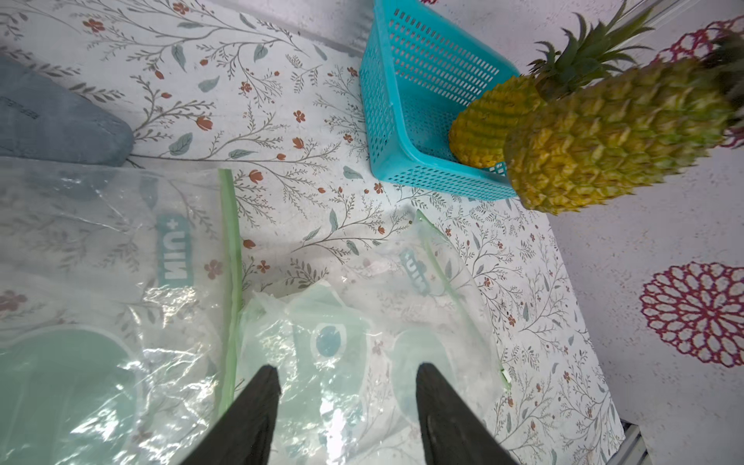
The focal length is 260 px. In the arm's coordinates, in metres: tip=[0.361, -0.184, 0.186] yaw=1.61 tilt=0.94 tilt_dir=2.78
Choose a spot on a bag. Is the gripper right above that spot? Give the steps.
Bag: at (120, 244)
Spot straight below the gripper: (264, 353)
Gap right in the picture ≈ -0.124 m
Gap up in the picture ≈ 0.081 m
Picture right, in the arm's axes = (cos(yaw), sin(yaw)) = (cos(1.61), sin(1.61)) = (-0.039, 0.999)
Picture up, in the arm's axes = (-sin(yaw), cos(yaw)) = (-0.999, -0.039)
Move = gap right × picture right + gap up × picture up = -0.124 × (-0.039, 0.999) + 0.081 × (-0.999, -0.039) = (-0.076, -0.127) m
Goal = tip + move = (0.361, -0.184) + (-0.076, -0.127) = (0.285, -0.311) m
Distance to move = √((-0.076)² + (-0.127)²) = 0.148 m
Lined up (within 0.02 m)? 0.148 ≥ 0.02, so no
